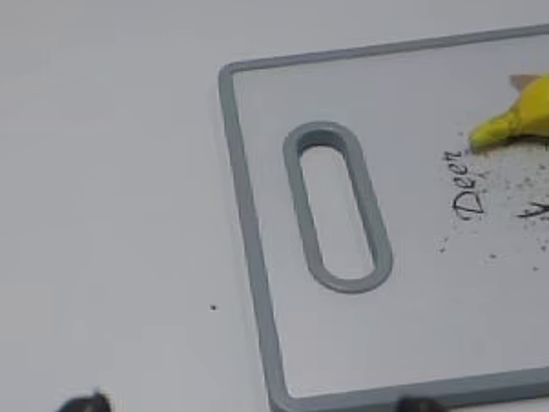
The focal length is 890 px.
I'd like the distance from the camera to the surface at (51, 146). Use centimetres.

49.1cm

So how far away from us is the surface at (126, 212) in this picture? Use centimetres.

45.7cm

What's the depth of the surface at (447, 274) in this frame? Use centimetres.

42.0cm

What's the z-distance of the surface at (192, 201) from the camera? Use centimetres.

46.0cm

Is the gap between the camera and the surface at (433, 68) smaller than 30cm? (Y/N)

N

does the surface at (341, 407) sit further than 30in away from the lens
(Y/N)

N

